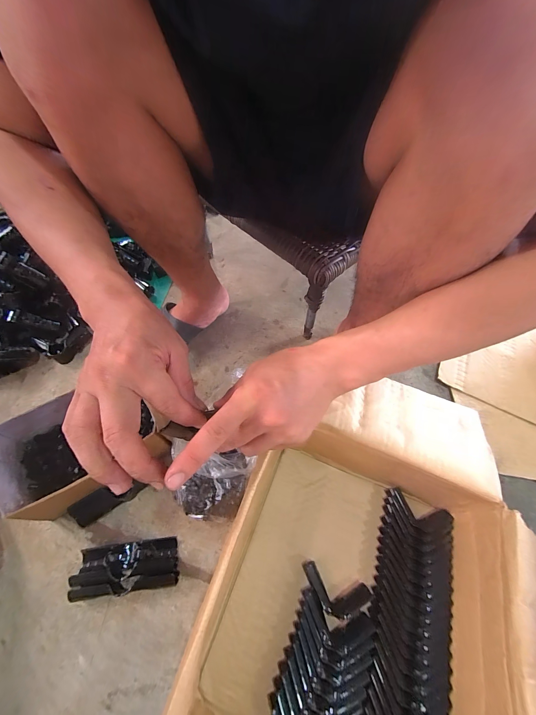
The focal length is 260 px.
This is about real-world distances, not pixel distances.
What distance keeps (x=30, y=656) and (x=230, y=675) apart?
0.254 meters

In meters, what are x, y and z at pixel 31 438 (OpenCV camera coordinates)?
(-0.392, 0.134, 0.431)

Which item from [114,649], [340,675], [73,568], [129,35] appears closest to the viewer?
[129,35]

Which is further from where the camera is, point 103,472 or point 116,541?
point 116,541

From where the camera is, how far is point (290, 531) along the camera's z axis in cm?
40.0

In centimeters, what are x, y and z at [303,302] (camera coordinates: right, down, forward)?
(8.8, -13.8, 65.5)

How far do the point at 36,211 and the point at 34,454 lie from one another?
0.354 meters

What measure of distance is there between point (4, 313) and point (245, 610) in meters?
0.664

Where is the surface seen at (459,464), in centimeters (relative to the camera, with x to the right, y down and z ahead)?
(24.1, 13.5, 32.8)

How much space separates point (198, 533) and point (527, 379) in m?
0.700

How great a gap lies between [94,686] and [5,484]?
0.893 feet

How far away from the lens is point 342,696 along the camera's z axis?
0.291 metres

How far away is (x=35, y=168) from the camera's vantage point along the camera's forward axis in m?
0.256

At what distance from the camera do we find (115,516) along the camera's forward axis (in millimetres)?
405

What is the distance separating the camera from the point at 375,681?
0.301 meters

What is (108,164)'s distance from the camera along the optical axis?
0.804 feet

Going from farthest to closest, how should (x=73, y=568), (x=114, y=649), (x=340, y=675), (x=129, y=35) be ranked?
(x=73, y=568) → (x=114, y=649) → (x=340, y=675) → (x=129, y=35)

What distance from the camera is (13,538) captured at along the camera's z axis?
388mm

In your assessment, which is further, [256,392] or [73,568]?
[73,568]

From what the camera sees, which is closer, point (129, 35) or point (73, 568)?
point (129, 35)

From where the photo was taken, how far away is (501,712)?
0.244 m

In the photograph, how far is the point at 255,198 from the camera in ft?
1.182

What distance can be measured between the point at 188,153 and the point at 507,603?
576 millimetres
